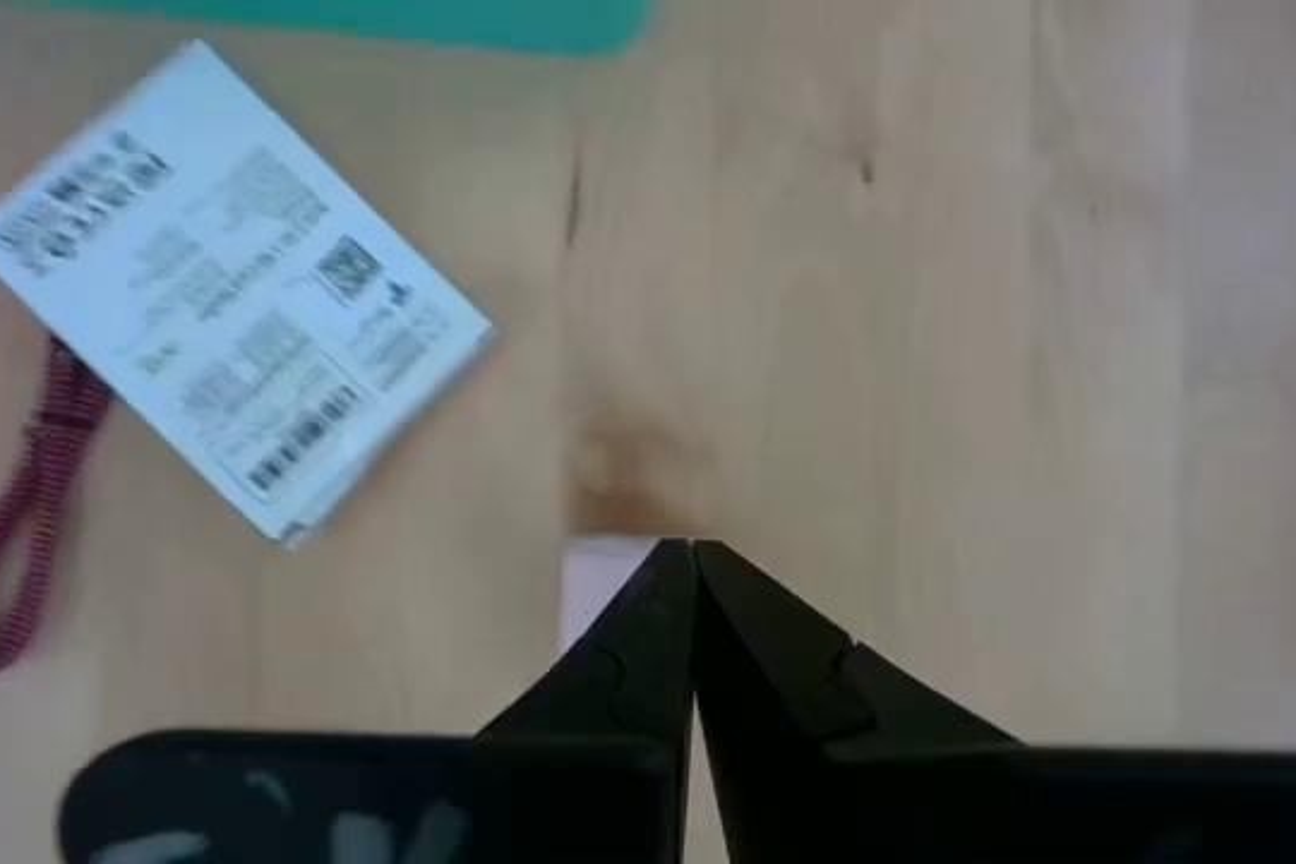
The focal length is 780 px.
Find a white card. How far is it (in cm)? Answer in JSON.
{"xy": [229, 289], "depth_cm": 20.6}
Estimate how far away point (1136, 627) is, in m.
0.223
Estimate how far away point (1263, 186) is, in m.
0.224
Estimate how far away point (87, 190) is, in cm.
20.4
